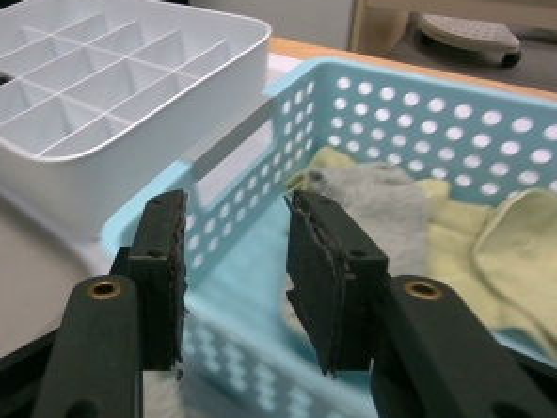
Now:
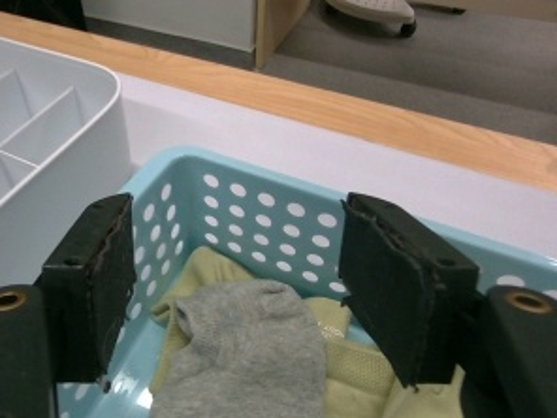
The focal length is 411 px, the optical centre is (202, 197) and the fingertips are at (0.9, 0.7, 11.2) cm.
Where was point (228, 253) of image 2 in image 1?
[347, 151]
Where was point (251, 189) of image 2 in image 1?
[376, 85]
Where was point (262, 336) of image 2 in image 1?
[379, 188]
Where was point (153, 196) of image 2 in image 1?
[297, 91]
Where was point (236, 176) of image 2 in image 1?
[366, 75]
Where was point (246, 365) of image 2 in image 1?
[367, 204]
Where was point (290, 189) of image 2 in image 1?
[410, 81]
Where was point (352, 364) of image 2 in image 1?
[451, 213]
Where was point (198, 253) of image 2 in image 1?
[323, 150]
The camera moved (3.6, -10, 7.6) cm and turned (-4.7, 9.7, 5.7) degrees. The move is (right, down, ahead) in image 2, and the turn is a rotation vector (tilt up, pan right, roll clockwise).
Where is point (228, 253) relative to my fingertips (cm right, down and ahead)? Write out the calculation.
Same point in image 1: (347, 151)
Lens distortion: small
Corrected for the turn = (347, 151) rotated by (4.7, -9.7, -5.7) degrees = (267, 109)
Shift in y = 109 - 253 = -144 px
Pixels from centre = 109 - 197 = -88 px
Depth = (focal length × move down - pixels from centre × move ahead) / shift = (411 × (-10) - (-88) × 7.6) / (-144) = (-4110 - (-668.8)) / (-144) = -3441.2 / (-144) = 23.9 cm
Right of the camera = (x - centre x) × depth / focal length = (228 - 202) × 23.9 / 411 = 1.5 cm
Down from the camera = (y - centre y) × depth / focal length = (253 - 197) × 23.9 / 411 = 3.3 cm
From the fingertips = (right, down, depth) - fingertips = (1.5, 3.3, 23.9) - (0.9, 0.7, 11.2) = (0.6, 2.6, 12.7) cm
Between the fingers? no
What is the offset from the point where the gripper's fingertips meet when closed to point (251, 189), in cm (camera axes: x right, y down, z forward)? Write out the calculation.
Same point in image 1: (376, 85)
Lens distortion: small
Corrected for the turn = (376, 85) rotated by (4.7, -9.7, -5.7) degrees = (289, 42)
Shift in y = 42 - 189 = -147 px
Pixels from centre = 42 - 197 = -155 px
Depth = (focal length × move down - pixels from centre × move ahead) / shift = (411 × (-10) - (-155) × 7.6) / (-147) = (-4110 - (-1178)) / (-147) = -2932 / (-147) = 19.9 cm
Right of the camera = (x - centre x) × depth / focal length = (251 - 202) × 19.9 / 411 = 2.4 cm
Down from the camera = (y - centre y) × depth / focal length = (189 - 197) × 19.9 / 411 = -0.4 cm
From the fingertips = (right, down, depth) - fingertips = (2.4, -0.4, 19.9) - (0.9, 0.7, 11.2) = (1.5, -1.1, 8.7) cm
Between the fingers? no
